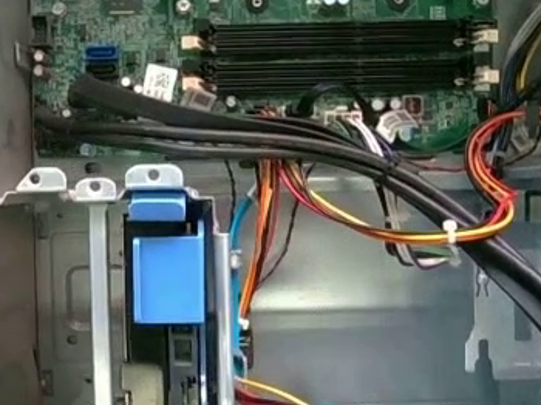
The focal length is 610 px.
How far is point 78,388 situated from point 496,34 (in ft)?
0.954

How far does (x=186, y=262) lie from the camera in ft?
0.602

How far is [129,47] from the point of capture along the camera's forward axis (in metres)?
0.318

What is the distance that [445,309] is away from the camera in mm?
355

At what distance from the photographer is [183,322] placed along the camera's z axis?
184 millimetres

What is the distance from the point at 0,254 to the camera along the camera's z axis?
26.8cm

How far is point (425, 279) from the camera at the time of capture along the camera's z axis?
0.354 m

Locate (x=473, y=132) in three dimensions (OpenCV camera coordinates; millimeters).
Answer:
(98, -34, 309)

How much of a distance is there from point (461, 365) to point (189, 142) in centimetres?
21.0

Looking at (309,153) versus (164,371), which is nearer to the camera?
(164,371)

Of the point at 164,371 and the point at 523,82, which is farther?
the point at 523,82

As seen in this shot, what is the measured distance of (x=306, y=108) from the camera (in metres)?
0.304

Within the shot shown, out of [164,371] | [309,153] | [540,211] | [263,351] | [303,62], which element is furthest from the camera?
[263,351]

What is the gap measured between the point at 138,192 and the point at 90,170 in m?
0.151

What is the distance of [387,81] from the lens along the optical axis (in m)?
0.325

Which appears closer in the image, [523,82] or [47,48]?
[47,48]

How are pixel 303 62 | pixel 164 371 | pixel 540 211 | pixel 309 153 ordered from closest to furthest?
pixel 164 371, pixel 309 153, pixel 540 211, pixel 303 62

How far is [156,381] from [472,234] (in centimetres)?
13.6

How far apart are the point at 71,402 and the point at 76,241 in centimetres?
9.1

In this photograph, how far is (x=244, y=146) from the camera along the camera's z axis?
258 millimetres

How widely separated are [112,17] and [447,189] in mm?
201

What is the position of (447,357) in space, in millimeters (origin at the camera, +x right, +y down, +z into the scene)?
(99, 87, 356)

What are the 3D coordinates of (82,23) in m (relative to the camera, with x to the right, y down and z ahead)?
(-0.099, -0.094, 0.314)
